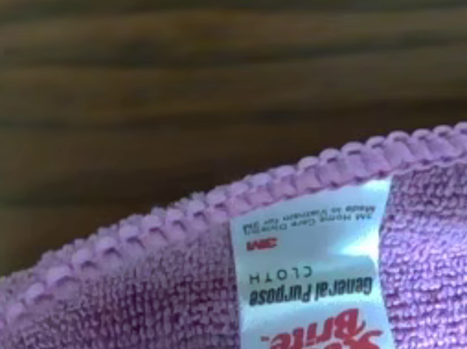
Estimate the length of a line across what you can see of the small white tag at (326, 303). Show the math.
Actual size ≈ 2.2 cm
Edges: (239, 311), (384, 299)
Size in pixels = √((384 − 239)² + (311 − 299)²) = 145 px
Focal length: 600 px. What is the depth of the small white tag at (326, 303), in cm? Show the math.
Distance = focal length × actual size ÷ size in pixels = 600 × 2.2 ÷ 145 = 9.1 cm
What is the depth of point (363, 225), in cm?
8.5
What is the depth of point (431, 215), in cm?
8.6
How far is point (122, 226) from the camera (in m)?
0.08
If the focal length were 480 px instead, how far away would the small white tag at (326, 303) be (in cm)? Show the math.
Distance = focal length × actual size ÷ size in pixels = 480 × 2.2 ÷ 145 = 7.3 cm
